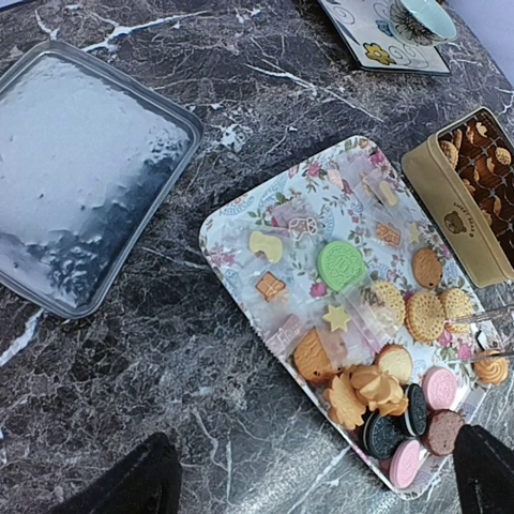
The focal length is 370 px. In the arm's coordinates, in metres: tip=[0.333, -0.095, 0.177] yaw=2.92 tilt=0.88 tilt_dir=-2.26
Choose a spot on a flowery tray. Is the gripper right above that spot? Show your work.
Flowery tray: pixel (330, 182)
Going straight down, the gripper lands at: (201, 410)
Offset right in the image ≈ 0.102 m
Offset up in the image ≈ 0.195 m
Image right, in the arm's axes = (cos(yaw), sin(yaw)) = (cos(2.92), sin(2.92)) = (-0.976, 0.220)
Image up, in the arm's axes = (-sin(yaw), cos(yaw)) = (-0.220, -0.976)
Move = offset right · image right + offset up · image up = 0.102 · (-0.976, 0.220) + 0.195 · (-0.220, -0.976) = (-0.142, -0.168) m
Goal = tip + move = (0.333, -0.095) + (-0.142, -0.168) = (0.191, -0.263) m
Distance to move = √((-0.142)² + (-0.168)²) = 0.220 m
Lined up (within 0.02 m)? 0.220 ≥ 0.02, so no
